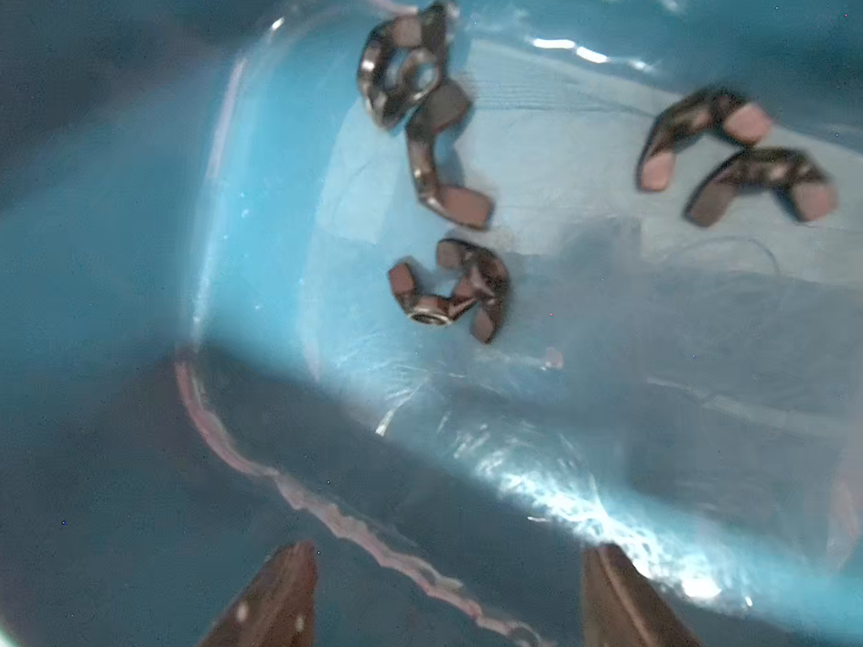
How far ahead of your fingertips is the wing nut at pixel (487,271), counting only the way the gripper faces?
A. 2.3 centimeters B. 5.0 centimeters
B. 5.0 centimeters
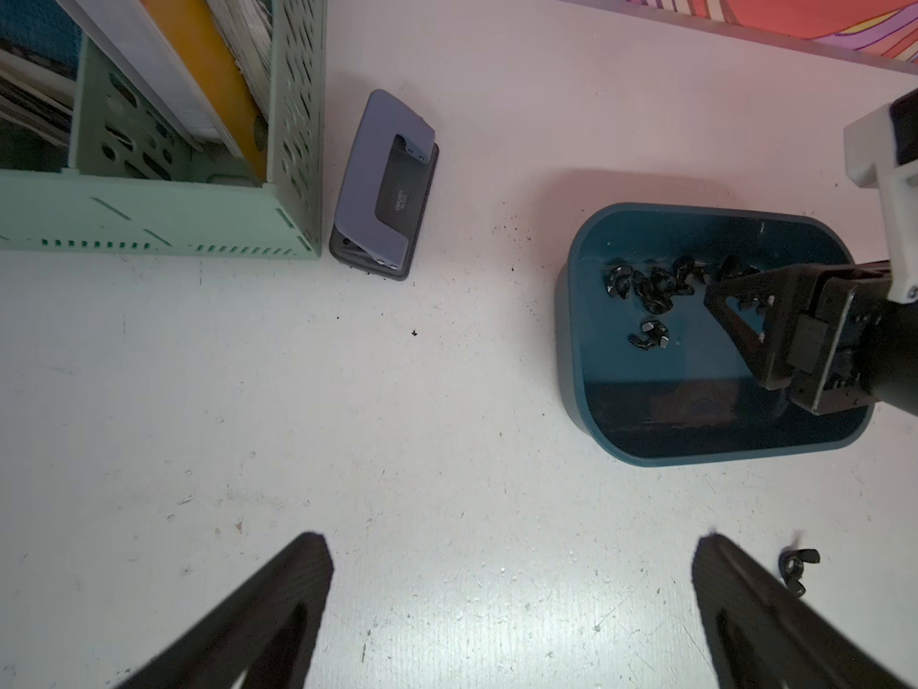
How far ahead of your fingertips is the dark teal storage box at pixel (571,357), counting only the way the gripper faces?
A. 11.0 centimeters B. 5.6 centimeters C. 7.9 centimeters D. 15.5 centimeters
D. 15.5 centimeters
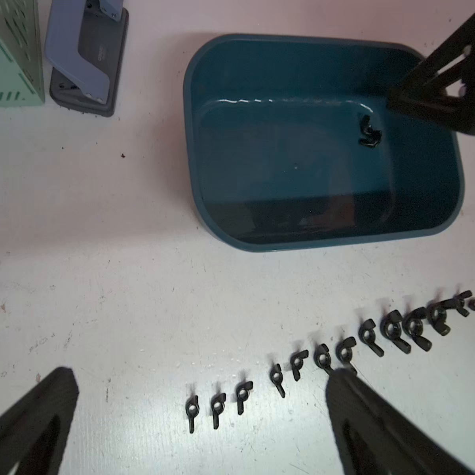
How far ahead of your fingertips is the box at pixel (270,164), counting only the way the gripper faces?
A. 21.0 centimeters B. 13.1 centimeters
A. 21.0 centimeters
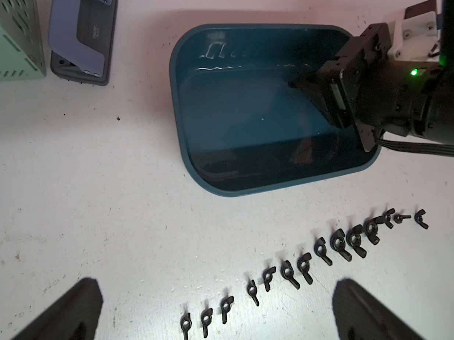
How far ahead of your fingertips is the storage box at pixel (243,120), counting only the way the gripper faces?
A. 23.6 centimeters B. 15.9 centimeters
A. 23.6 centimeters
